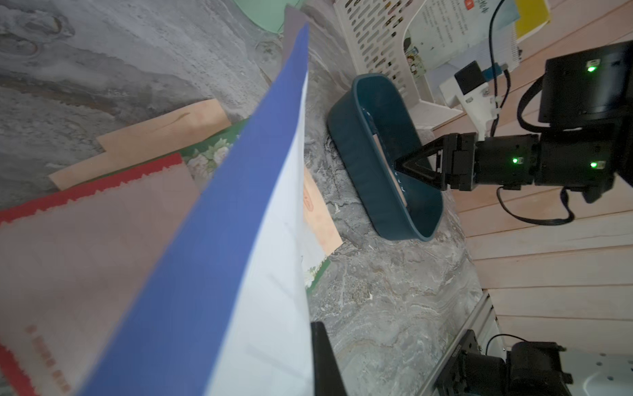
Estimate the camera's range to pixel (580, 180).
A: 24 cm
B: 114 cm
C: 40 cm
D: 67 cm
=> A
Could you check which is nearer to the camera, pixel (575, 28) or pixel (116, 43)?
A: pixel (575, 28)
B: pixel (116, 43)
=> B
Of pixel (65, 72) and pixel (428, 307), which sits deeper in the scene?
A: pixel (65, 72)
B: pixel (428, 307)
=> B
depth of pixel (472, 103)
A: 45 cm
B: 70 cm
C: 29 cm
=> C
How far is pixel (580, 180) located from pixel (326, 92)?
A: 21 cm
B: 32 cm
=> B
What's the length of the vector from pixel (575, 28) to pixel (428, 307)?
A: 31 cm
B: 45 cm
C: 65 cm
=> C
